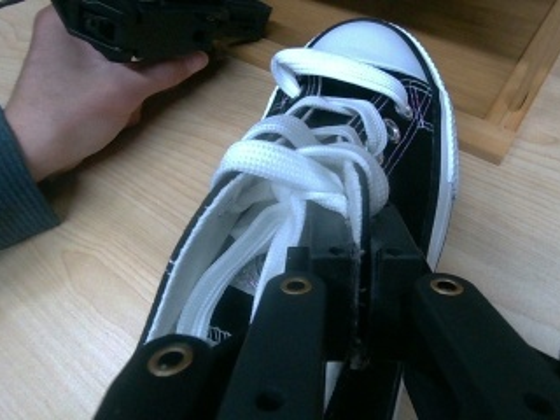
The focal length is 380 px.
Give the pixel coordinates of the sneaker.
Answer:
(352, 114)

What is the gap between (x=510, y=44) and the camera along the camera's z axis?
0.825ft

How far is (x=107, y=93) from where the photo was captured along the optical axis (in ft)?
0.79

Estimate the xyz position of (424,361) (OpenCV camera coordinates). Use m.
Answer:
(0.027, 0.028, 0.068)

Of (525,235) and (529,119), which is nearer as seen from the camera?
(525,235)

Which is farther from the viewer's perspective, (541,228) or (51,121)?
(51,121)

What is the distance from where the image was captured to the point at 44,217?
259 millimetres

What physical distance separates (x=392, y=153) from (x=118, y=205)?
0.20m

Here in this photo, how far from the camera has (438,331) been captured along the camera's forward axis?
0.199ft

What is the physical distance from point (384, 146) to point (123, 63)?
0.18m

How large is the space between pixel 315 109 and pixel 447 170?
6.0cm

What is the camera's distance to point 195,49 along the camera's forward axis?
254mm

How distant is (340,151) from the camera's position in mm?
108

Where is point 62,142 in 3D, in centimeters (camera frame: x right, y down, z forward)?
(-13.2, -4.1, 24.1)

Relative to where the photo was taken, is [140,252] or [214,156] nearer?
[140,252]

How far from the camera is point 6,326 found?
245 millimetres

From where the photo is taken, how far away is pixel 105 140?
25.8cm

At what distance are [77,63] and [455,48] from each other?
0.25 meters
